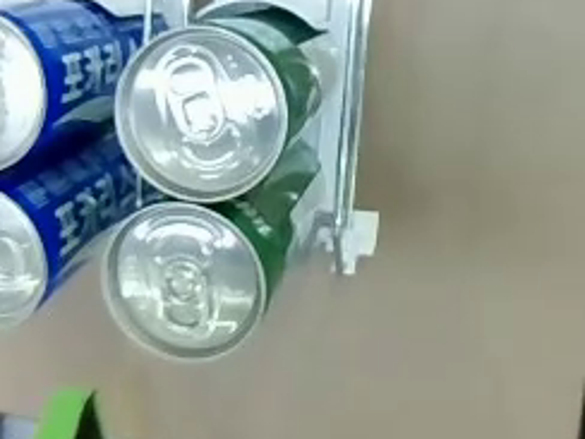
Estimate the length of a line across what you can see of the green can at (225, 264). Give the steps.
True size ≈ 4.1 cm
Endpoints: (200, 205), (253, 328)
Size in pixels = √((253 − 200)² + (328 − 205)²) = 134 px
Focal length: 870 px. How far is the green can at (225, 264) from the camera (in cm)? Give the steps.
Depth = focal length × true size ÷ size in pixels = 870 × 4.1 ÷ 134 = 26.6 cm
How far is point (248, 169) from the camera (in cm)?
24.6
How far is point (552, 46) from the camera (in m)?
0.371
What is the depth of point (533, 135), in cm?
37.9
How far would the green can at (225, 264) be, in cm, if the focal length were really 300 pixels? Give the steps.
Depth = focal length × true size ÷ size in pixels = 300 × 4.1 ÷ 134 = 9.2 cm
